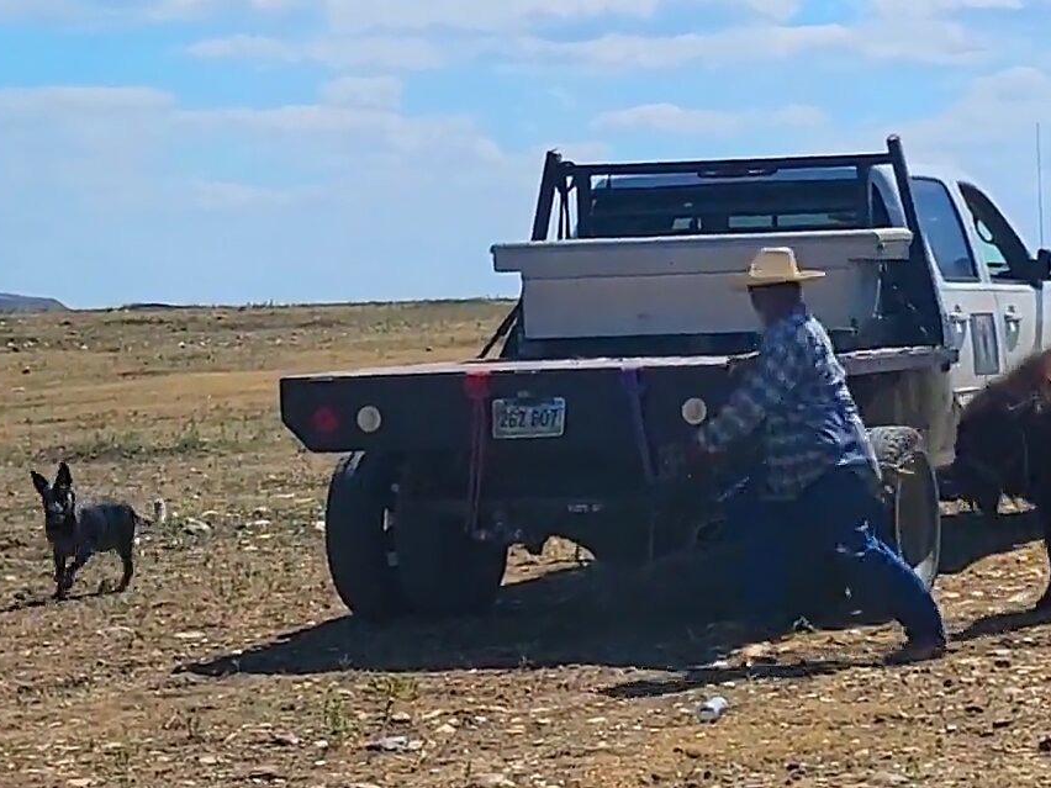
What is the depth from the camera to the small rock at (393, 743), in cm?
853.9
